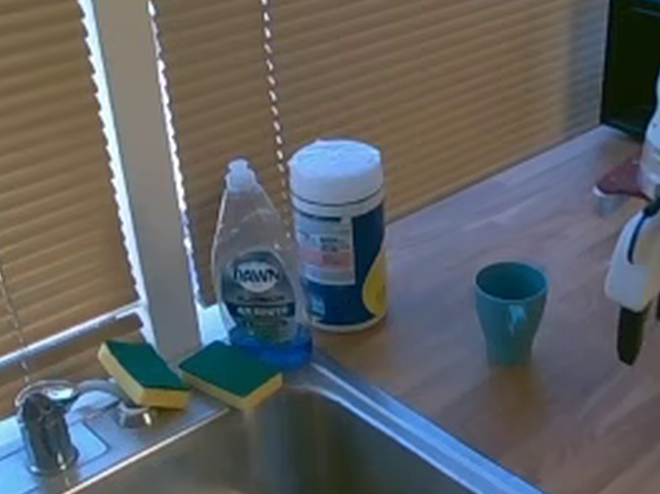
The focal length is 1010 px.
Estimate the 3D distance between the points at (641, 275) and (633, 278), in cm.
0.8
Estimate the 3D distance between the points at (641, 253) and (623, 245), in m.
0.02
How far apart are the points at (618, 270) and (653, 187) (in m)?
0.08
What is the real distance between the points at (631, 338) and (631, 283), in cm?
10.3
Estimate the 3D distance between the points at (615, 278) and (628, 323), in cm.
8.5
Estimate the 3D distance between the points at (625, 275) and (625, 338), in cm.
11.1
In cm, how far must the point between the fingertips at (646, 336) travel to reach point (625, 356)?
4.9
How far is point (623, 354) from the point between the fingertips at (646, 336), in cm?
4.9
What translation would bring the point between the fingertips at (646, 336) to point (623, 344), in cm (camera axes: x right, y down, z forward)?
-3.2, 0.4, -4.5
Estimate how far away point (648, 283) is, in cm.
86.3
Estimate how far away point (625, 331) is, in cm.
94.6
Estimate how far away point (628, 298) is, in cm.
86.9
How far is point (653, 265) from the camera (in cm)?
85.3
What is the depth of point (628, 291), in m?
0.86
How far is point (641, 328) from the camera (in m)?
0.93
